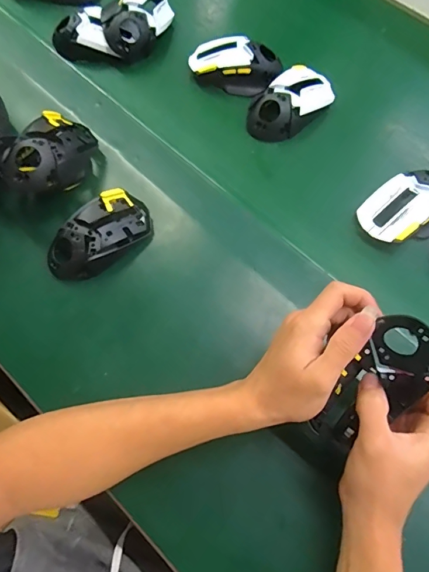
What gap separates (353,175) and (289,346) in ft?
0.883

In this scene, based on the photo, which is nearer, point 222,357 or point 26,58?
point 222,357

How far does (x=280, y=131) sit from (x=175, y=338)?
279 mm

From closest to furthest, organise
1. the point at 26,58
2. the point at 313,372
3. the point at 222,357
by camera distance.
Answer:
the point at 313,372 → the point at 222,357 → the point at 26,58

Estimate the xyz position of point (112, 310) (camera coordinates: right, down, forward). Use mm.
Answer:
(-108, 26, 443)

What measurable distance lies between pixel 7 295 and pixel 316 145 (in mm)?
399

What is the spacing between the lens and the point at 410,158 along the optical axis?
505mm

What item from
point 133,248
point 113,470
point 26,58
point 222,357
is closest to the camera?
point 113,470

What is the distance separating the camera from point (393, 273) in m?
0.452

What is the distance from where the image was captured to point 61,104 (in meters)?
0.531

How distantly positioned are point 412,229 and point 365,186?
0.263ft

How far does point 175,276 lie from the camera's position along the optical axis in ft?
1.489

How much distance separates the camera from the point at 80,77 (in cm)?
52.8

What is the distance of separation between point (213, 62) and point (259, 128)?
0.106 meters

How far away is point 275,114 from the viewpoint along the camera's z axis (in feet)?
1.633

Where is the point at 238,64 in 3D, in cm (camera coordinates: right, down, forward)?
(3.0, -27.7, 52.1)

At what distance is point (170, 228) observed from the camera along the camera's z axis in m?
0.470

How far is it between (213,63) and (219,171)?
0.480 feet

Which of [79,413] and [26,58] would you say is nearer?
[79,413]

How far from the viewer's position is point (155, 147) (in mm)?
505

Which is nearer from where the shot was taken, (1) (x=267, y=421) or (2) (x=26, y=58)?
(1) (x=267, y=421)

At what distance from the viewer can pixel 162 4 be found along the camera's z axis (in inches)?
22.18

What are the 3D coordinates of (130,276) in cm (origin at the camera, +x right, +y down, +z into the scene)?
(-9.2, -1.1, 45.6)
